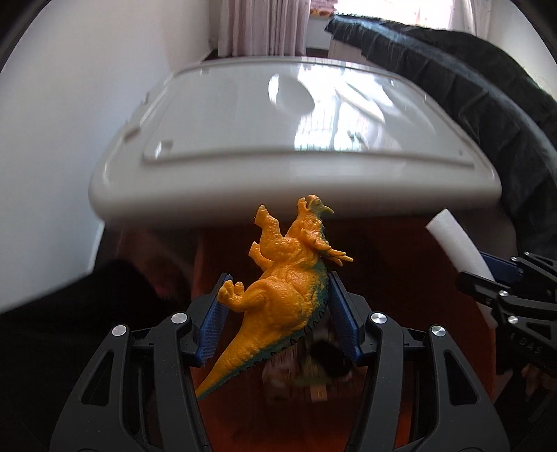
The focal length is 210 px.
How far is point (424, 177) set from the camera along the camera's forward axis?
0.20 meters

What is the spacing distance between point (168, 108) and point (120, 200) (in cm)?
18.6

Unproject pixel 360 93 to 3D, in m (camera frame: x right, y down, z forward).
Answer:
(0.149, -0.249, 0.324)

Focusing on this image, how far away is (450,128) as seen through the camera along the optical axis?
0.31 m

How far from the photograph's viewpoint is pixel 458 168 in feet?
0.75

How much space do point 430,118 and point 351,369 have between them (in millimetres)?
534

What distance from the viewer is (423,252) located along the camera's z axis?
27.7cm

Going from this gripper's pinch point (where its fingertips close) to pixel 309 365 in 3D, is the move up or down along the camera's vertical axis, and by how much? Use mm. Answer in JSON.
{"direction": "down", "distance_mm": 240}

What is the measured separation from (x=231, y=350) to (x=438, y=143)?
379 millimetres

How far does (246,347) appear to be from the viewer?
0.257 feet

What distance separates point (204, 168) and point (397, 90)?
46.2cm

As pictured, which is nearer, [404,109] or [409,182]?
[409,182]

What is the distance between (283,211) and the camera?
0.18 meters

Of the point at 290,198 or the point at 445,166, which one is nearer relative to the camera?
the point at 290,198

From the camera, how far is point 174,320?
0.230ft

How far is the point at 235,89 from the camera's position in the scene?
297mm

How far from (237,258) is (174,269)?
28.2 centimetres

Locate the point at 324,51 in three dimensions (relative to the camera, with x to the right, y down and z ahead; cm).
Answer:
(44.1, -175.2, 158.0)

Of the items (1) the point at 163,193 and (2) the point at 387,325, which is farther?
(1) the point at 163,193

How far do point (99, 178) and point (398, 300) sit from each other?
0.53 meters

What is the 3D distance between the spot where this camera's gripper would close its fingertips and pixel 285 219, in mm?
69

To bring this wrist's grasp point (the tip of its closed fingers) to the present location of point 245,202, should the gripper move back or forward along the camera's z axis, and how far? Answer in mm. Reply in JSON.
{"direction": "forward", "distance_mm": 43}

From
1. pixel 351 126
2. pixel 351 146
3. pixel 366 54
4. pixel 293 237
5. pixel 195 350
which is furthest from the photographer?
pixel 366 54

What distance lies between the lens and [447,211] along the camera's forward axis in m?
0.15

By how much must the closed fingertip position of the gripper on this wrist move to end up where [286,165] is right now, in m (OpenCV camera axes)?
(0.006, -0.092, 0.066)

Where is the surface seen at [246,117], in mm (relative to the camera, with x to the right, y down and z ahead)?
(-43, -136, 243)

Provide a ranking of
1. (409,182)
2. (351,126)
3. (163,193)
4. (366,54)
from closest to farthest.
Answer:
(163,193) < (409,182) < (351,126) < (366,54)
